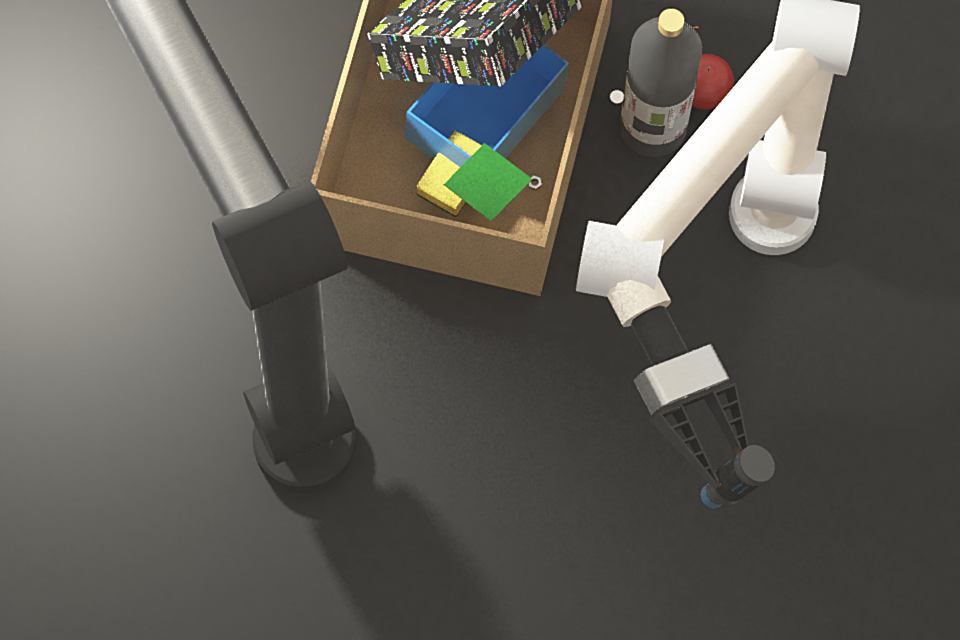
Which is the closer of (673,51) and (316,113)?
(673,51)

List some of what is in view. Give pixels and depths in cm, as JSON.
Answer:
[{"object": "bottle", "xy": [660, 84], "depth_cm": 336.9}]

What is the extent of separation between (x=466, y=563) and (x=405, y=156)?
55.3cm

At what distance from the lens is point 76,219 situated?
3.536 meters

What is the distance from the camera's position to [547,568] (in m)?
3.383

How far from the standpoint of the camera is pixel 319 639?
10.987ft

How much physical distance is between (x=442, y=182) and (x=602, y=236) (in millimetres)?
307

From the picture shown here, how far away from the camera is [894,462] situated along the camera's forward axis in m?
3.436

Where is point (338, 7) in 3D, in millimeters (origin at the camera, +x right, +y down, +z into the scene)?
(-189, -417, 3646)

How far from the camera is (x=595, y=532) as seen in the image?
3400mm

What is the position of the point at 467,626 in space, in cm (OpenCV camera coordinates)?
(-1.5, 37.6, 335.7)

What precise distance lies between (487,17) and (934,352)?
0.716 metres

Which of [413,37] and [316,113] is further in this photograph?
[316,113]

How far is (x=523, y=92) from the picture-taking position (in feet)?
11.734

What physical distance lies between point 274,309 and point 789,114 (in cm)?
82.9

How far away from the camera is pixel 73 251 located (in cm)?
352.1

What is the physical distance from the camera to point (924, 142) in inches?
141.26
